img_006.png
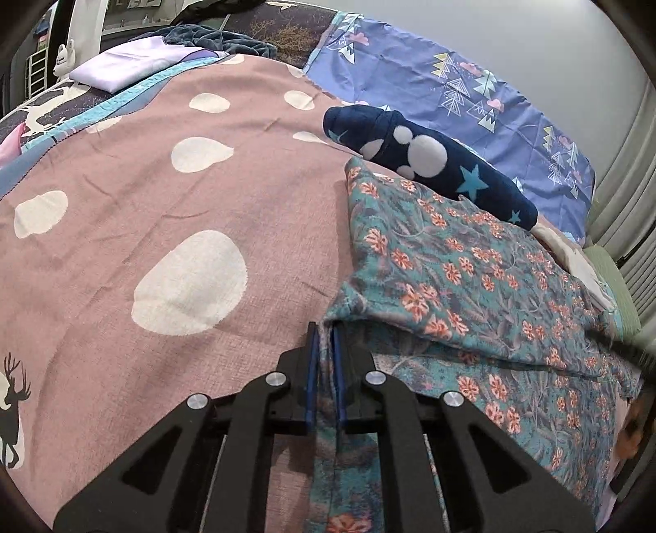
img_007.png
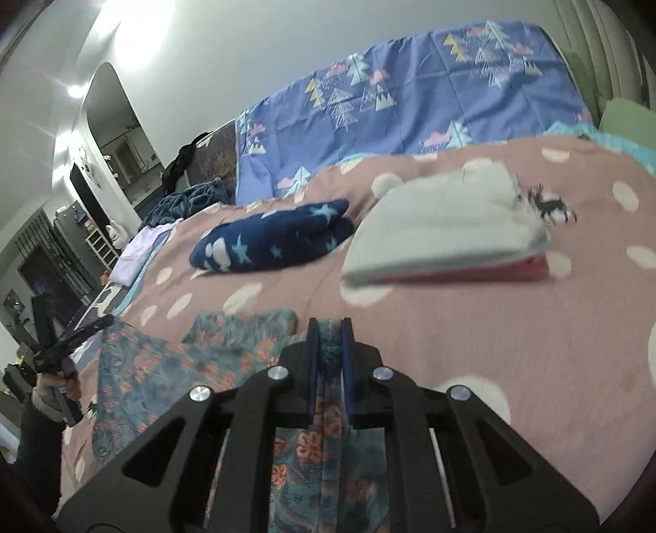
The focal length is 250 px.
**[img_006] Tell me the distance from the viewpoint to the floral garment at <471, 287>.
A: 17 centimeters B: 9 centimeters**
A

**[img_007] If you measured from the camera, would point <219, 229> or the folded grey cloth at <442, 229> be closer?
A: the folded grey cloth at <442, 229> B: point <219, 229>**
A

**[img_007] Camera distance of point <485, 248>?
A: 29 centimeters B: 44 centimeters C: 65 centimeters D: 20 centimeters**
D

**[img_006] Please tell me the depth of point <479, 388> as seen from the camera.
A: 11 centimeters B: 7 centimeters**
A

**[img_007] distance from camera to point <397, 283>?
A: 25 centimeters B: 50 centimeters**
A

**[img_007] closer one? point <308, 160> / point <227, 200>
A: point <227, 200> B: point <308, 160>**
B

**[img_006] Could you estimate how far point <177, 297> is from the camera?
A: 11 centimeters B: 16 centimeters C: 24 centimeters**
A

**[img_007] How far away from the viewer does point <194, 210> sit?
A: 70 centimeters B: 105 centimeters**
B

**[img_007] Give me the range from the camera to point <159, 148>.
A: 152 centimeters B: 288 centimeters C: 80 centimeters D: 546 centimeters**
A

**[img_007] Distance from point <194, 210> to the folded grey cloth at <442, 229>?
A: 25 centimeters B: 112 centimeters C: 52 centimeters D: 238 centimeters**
B

